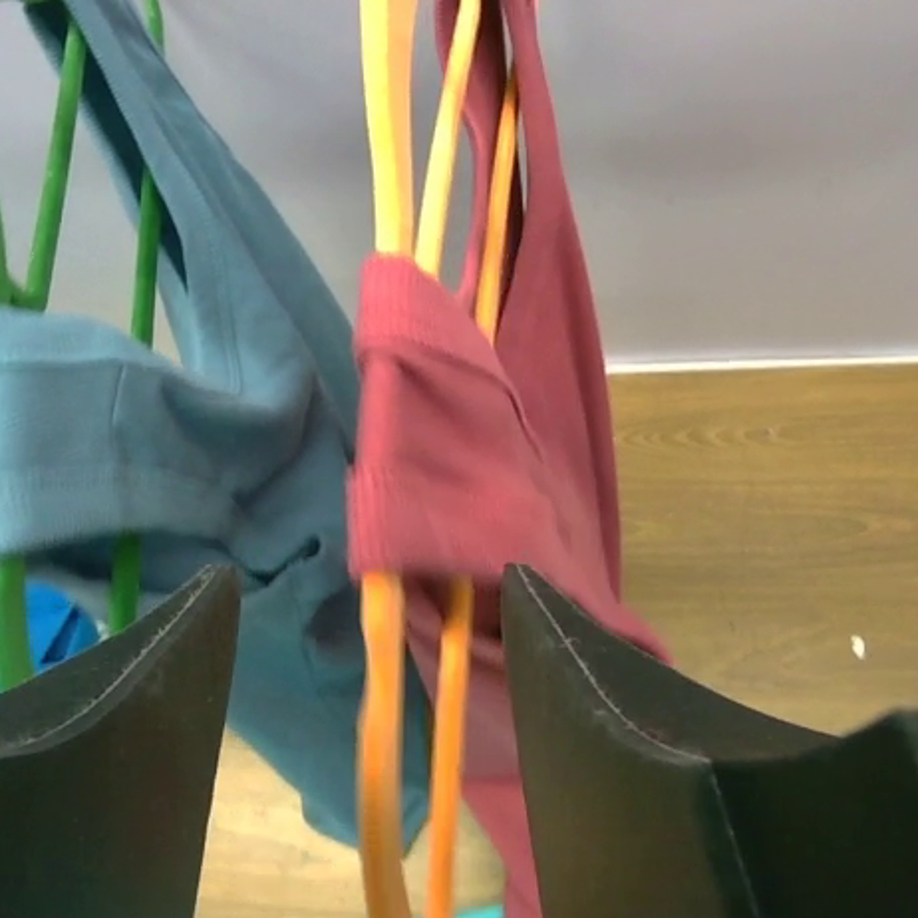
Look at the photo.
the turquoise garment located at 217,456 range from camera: 30cm
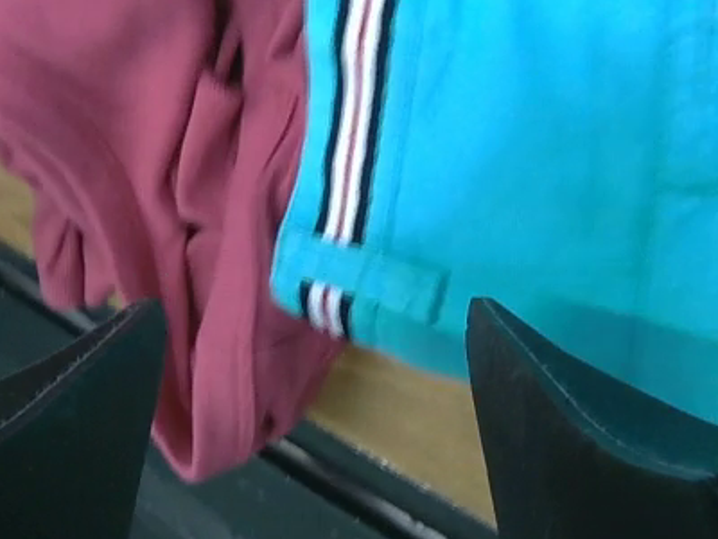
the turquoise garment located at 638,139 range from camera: 16cm
